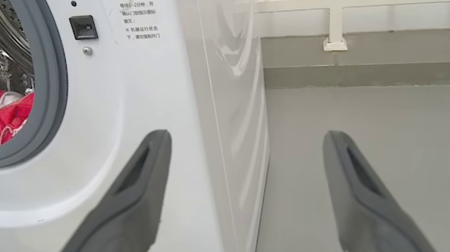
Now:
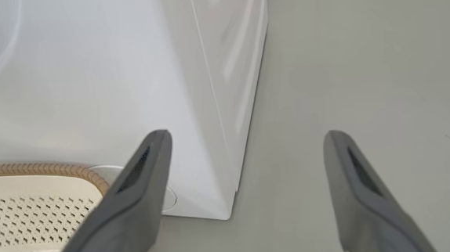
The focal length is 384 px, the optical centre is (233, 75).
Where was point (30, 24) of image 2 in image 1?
[115, 170]
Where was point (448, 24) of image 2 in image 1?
[420, 160]
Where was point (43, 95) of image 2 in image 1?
hidden
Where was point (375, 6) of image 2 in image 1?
[359, 143]
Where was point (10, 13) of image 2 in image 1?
[99, 161]
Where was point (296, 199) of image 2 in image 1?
out of view
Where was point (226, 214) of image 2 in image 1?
out of view
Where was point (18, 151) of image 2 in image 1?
out of view
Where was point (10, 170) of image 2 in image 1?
out of view
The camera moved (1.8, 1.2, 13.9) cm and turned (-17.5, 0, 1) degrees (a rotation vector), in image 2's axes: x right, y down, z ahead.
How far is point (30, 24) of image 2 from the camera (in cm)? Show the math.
In image 1: (115, 170)
Lens distortion: small
With the camera's turn undone = (115, 170) rotated by (17.5, 0, -1) degrees = (119, 53)
Parallax in x = 119 − 30 = 89 px
Pixels from centre = 119 − 233 = -114 px
Depth = (focal length × move right − pixels from centre × move ahead) / parallax = (384 × 1.8 − (-114) × 13.9) / 89 = (691.2 − (-1584.6)) / 89 = 2275.8 / 89 = 25.6 cm
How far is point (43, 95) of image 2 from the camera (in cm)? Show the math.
In image 1: hidden, so can't triangulate
Depth by eye ≈ 30.7 cm
